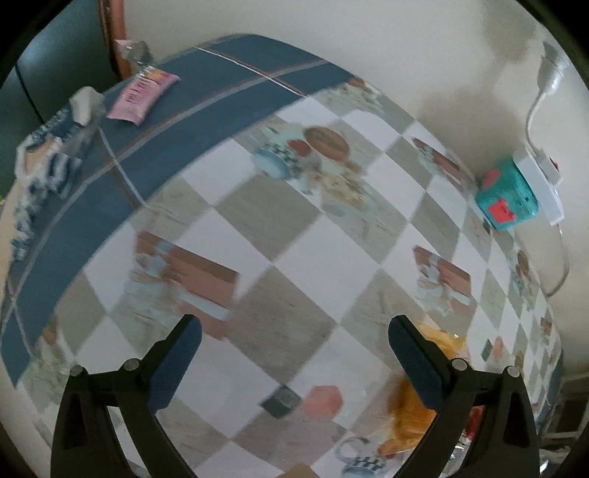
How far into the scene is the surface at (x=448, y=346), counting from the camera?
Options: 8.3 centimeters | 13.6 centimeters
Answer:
13.6 centimeters
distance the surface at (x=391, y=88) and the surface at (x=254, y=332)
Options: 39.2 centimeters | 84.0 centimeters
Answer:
39.2 centimeters
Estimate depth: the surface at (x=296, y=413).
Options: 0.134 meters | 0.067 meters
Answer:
0.134 meters
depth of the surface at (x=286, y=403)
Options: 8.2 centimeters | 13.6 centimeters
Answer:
13.6 centimeters
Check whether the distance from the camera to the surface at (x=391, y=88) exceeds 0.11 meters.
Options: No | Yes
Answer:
Yes
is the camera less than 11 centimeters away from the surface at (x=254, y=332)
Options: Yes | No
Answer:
No
